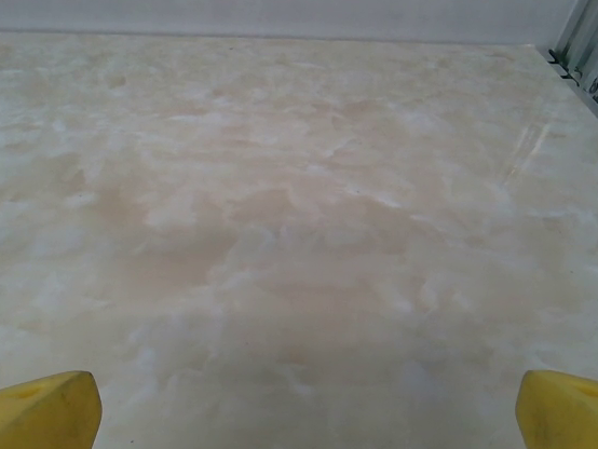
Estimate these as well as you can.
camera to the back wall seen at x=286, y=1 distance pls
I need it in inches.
That's 16.1 in.
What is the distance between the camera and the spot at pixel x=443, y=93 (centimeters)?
33.9 cm.
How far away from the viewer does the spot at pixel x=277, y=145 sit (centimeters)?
Around 28.3 cm.
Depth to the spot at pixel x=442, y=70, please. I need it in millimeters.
Roughly 366 mm.
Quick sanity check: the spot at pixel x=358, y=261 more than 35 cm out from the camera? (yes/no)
No
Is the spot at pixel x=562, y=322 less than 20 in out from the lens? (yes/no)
Yes
